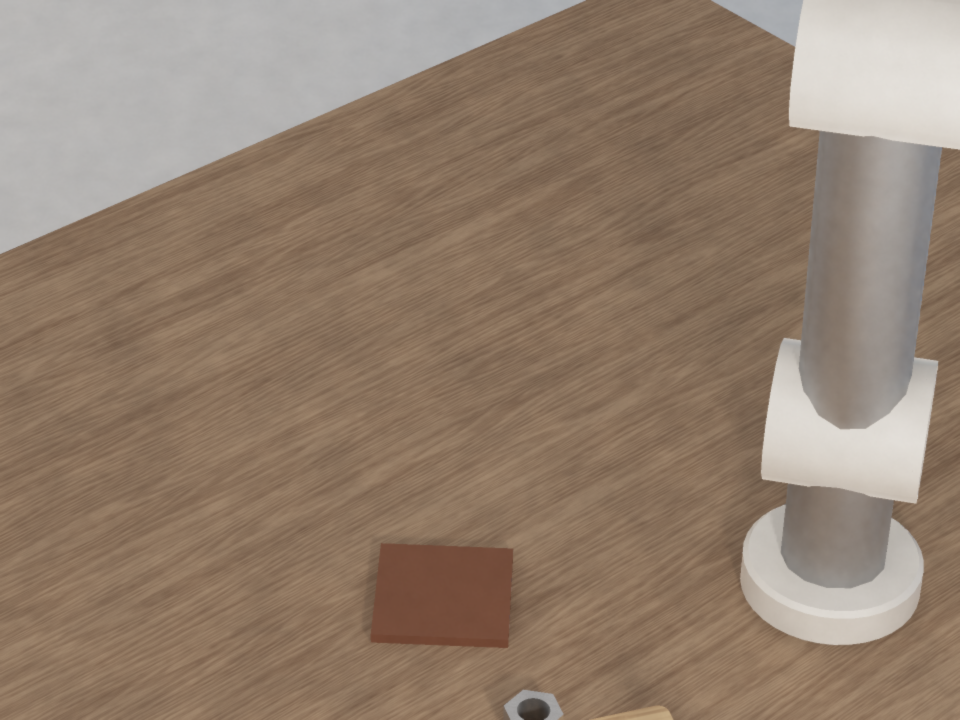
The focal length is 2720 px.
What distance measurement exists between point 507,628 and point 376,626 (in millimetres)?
100

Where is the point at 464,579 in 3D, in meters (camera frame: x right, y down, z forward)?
(-0.012, 0.171, 2.113)

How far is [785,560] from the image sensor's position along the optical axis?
6.863 feet

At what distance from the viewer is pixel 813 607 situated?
6.737 ft

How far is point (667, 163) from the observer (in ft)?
8.53

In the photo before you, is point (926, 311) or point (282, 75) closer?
point (926, 311)

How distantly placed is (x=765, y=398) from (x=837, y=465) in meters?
0.33

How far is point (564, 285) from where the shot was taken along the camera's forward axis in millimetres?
2439

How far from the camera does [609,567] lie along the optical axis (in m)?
2.14

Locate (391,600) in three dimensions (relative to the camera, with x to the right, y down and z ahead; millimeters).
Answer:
(-68, 185, 2092)

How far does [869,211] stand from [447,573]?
1.620 feet

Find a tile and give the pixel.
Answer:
[443,595]

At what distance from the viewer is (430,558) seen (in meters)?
2.13

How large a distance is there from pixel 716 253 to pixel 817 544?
49.3 centimetres

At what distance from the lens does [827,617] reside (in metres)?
2.05

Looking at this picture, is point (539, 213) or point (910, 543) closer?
point (910, 543)

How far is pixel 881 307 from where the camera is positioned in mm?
1879

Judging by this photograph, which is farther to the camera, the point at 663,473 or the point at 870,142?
the point at 663,473
